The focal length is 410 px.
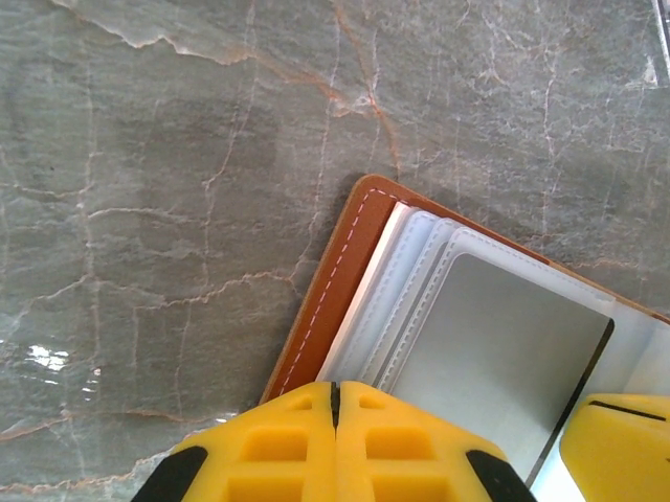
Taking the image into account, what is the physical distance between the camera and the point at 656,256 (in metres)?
0.125

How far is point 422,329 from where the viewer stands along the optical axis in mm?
97

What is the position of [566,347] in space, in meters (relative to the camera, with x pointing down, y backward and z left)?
(0.025, -0.108, -0.063)

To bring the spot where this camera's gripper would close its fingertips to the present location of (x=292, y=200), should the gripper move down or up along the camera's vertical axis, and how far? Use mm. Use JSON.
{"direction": "up", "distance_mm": 46}

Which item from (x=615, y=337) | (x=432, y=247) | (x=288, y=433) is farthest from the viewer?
(x=615, y=337)

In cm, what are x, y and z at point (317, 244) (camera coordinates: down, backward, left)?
(-0.2, -9.4, 0.3)

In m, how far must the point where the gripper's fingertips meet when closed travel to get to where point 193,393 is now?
0.033

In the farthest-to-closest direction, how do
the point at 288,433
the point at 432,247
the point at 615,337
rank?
1. the point at 615,337
2. the point at 432,247
3. the point at 288,433

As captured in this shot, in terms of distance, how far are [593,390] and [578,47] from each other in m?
0.091

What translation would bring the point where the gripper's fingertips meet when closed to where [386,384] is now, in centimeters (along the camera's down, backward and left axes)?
(-0.3, -0.4, -1.2)

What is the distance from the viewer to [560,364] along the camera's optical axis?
0.108m

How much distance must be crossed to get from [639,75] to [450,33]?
5.7 centimetres

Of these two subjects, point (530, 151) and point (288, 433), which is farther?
point (530, 151)

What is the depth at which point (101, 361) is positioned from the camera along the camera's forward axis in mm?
86

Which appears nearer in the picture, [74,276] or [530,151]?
[74,276]

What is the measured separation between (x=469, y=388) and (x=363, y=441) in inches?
1.88

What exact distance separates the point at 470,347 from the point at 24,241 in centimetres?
9.9

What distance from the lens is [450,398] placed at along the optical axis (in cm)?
10.3

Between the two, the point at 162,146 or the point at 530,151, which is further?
the point at 530,151

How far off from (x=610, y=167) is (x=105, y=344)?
13.4 cm

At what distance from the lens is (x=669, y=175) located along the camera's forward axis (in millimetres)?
119

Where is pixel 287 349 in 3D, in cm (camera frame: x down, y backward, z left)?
(2.2, -9.5, 1.0)

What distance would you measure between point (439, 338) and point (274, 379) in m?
0.040

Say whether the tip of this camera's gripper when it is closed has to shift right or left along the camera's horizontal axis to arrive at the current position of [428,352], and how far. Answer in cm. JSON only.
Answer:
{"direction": "right", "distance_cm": 2.2}

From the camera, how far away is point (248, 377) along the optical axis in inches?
3.80

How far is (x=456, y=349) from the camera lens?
10.0 cm

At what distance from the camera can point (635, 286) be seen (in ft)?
0.412
